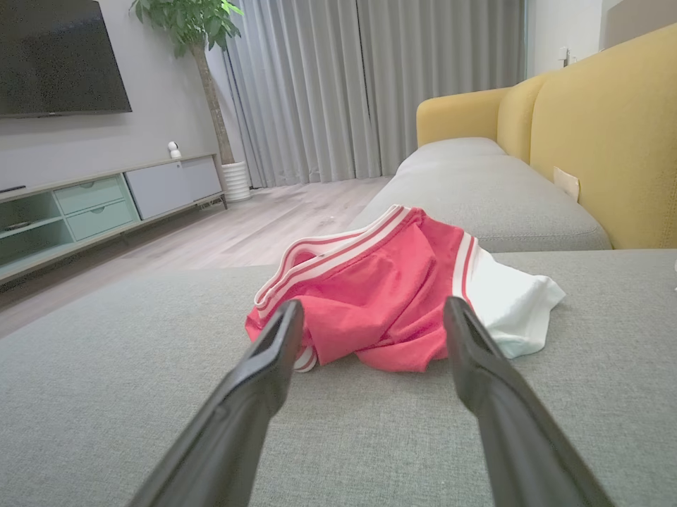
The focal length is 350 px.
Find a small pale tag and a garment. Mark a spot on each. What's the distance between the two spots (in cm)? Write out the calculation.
Small pale tag: pixel (563, 180), depth ~ 98.3 cm
Garment: pixel (372, 277), depth ~ 29.8 cm
Offset across the image ~ 62.3 cm
Depth offset = 98.3 - 29.8 = 68.5 cm
Straight-line distance = sqrt(offset across the image**2 + depth offset**2) = sqrt(62.3**2 + 68.5**2) = 92.6 cm
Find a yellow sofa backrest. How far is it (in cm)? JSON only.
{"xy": [676, 118], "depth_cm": 49.0}
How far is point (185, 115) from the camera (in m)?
3.152
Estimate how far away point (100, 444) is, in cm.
25.2
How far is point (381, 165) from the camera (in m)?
3.882
